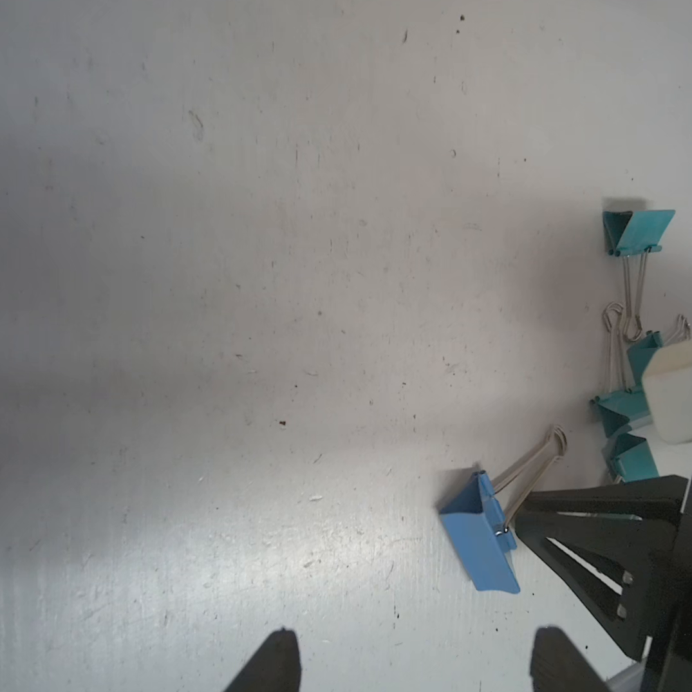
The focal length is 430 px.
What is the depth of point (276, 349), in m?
0.167
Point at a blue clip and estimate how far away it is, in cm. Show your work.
Position in the image: (472, 515)
Endpoints: (461, 490), (503, 591)
Size in the image = √((503 − 461)² + (591 − 490)²) = 109 px
Actual size ≈ 5.5 cm
Depth = focal length × actual size ÷ size in the image = 430 × 5.5 ÷ 109 = 21.7 cm
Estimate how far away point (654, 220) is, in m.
0.278
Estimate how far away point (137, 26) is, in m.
0.136
